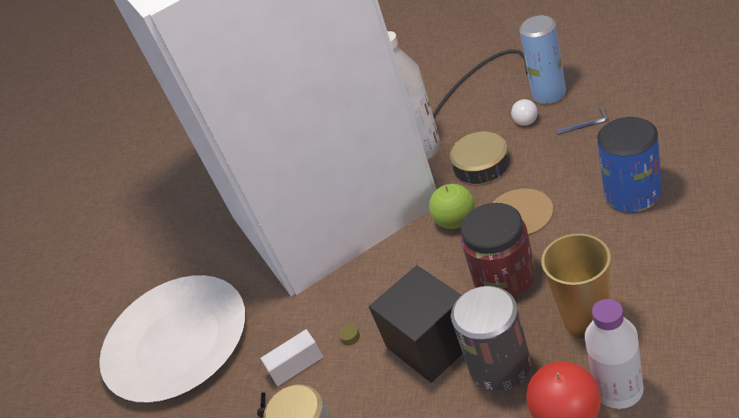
Input: Which one is closer to the lens, the bottle at pixel (614, 355) or the hex key at pixel (586, 124), in this image?
a: the hex key b: the bottle
Output: b
Input: How do the plate at pixel (172, 339) and the jar at pixel (498, 248) compare, which is closer to the camera?
a: the plate b: the jar
Output: b
Input: Between the point at (105, 362) and the point at (213, 203), which is further from where the shot was taken?
a: the point at (105, 362) b: the point at (213, 203)
Output: b
Input: Let me know the depth of the point at (472, 252).
a: 105.7 cm b: 52.5 cm c: 212.7 cm
Output: a
Input: am i right that the point at (322, 57) is further from camera than the point at (105, 311)
a: No b: Yes
Output: a
Input: distance from camera to the point at (660, 49)?
a: 39.6 cm b: 136.8 cm c: 73.6 cm d: 254.4 cm
Output: b
Input: How far away from the viewer does the point at (140, 363) sit?
a: 186.5 cm b: 291.8 cm c: 119.2 cm d: 456.5 cm
Output: c
